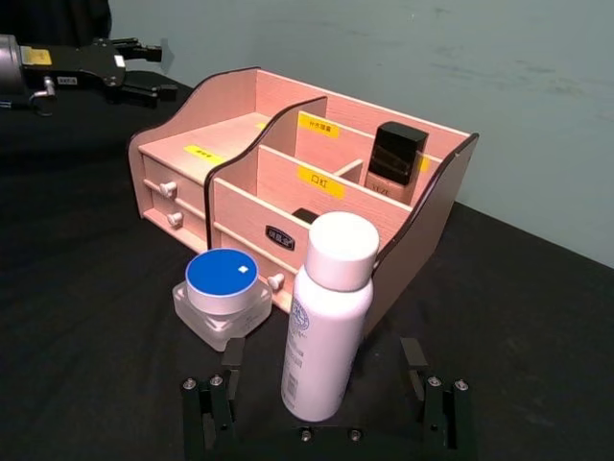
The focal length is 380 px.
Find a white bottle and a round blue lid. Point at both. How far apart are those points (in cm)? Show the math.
White bottle: pixel (333, 285), depth ≈ 18.5 cm
Round blue lid: pixel (223, 271), depth ≈ 28.4 cm
Difference in the image plane ≈ 7.5 cm
Depth difference = 28.4 − 18.5 = 9.9 cm
Total distance = √(difference in the image plane² + depth difference²) = √(7.5² + 9.9²) = 12.4 cm
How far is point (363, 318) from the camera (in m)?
0.199
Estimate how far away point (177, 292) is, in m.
0.292
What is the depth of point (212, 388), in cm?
13.4
